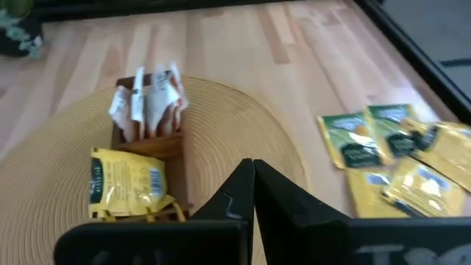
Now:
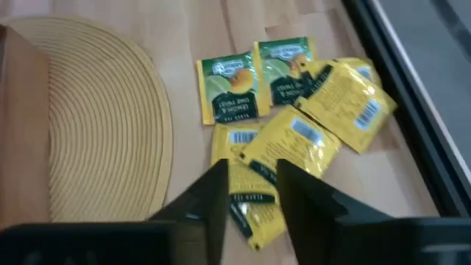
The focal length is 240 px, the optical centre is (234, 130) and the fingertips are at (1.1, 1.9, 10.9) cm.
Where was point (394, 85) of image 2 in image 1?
out of view
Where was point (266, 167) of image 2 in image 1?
[409, 205]
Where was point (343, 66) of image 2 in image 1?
[449, 128]
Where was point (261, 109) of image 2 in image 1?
[383, 158]
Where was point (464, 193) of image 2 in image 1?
out of view
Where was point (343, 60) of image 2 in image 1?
[447, 124]
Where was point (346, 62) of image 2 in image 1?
[450, 125]
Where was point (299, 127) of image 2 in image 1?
[424, 174]
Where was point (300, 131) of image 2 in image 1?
[427, 177]
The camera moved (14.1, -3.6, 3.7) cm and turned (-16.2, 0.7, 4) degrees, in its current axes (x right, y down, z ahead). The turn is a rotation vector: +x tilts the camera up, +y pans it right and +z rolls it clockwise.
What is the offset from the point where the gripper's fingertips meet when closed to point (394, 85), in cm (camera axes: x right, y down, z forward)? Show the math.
Match in image 1: out of view, so can't triangulate
Estimated depth ~ 22.2 cm
Right of the camera ~ 15.0 cm
Down from the camera ~ -4.3 cm
Offset = (right, down, depth) - fingertips = (15.0, -4.3, 22.2) - (1.1, 1.9, 10.9) = (13.9, -6.2, 11.3) cm
Between the fingers? no
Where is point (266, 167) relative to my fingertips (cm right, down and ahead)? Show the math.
Match in image 1: (409, 205)
Lens distortion: small
Without the rotation = (409, 205) rotated by (16.2, -0.7, -4) degrees = (400, 123)
Shift in x = 400 - 266 = 134 px
Pixels from centre = 400 - 234 = 166 px
Depth = (focal length * move right - pixels from centre * move ahead) / shift = (240 * 14.1 - 166 * 3.7) / 134 = (3384 - 614.2) / 134 = 2769.8 / 134 = 20.7 cm
Right of the camera = (x - centre x) * depth / focal length = (266 - 234) * 20.7 / 240 = 2.8 cm
Down from the camera = (y - centre y) * depth / focal length = (167 - 130) * 20.7 / 240 = 3.2 cm
Offset = (right, down, depth) - fingertips = (2.8, 3.2, 20.7) - (1.1, 1.9, 10.9) = (1.7, 1.3, 9.8) cm
Between the fingers? no
